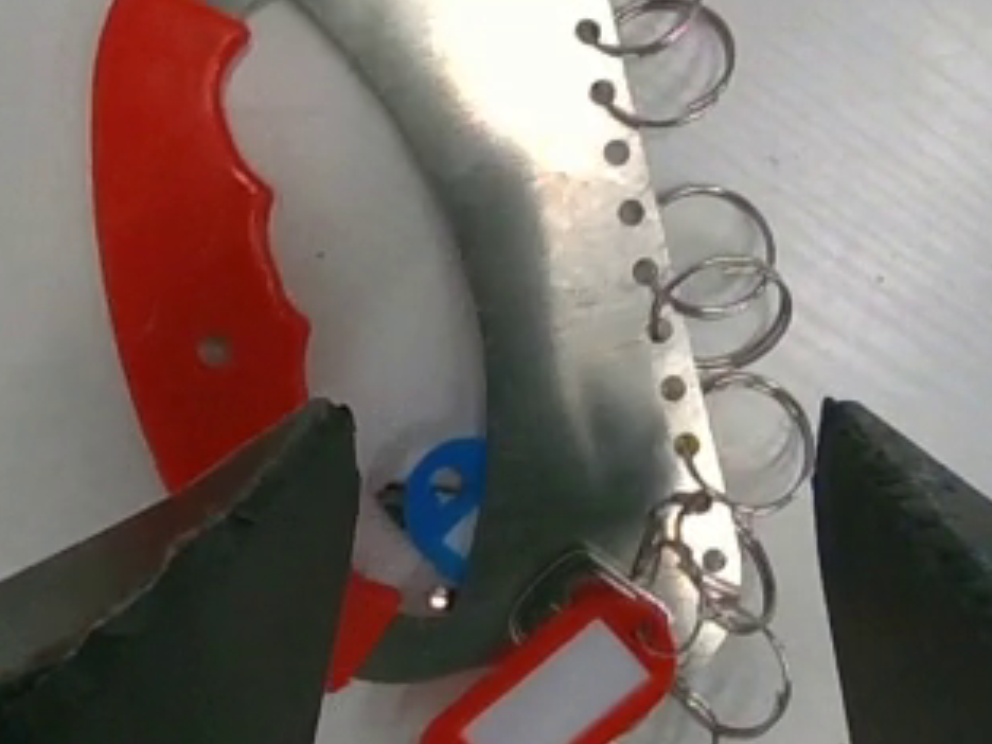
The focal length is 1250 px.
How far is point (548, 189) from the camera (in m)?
0.209
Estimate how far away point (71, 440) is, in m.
0.204
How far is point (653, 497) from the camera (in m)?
0.215
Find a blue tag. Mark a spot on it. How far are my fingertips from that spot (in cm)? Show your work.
Where the fingertips would meet: at (590, 425), depth ≈ 14.9 cm
Blue tag: at (437, 513), depth ≈ 20.8 cm
Forward = object depth − fingertip depth = 20.8 − 14.9 = 5.9 cm
Right of the fingertips ≈ -2.6 cm
Down from the fingertips ≈ 2.2 cm
Total distance = √(forward² + right² + down²) = √(5.9² + (-2.6)² + 2.2²) = 6.8 cm
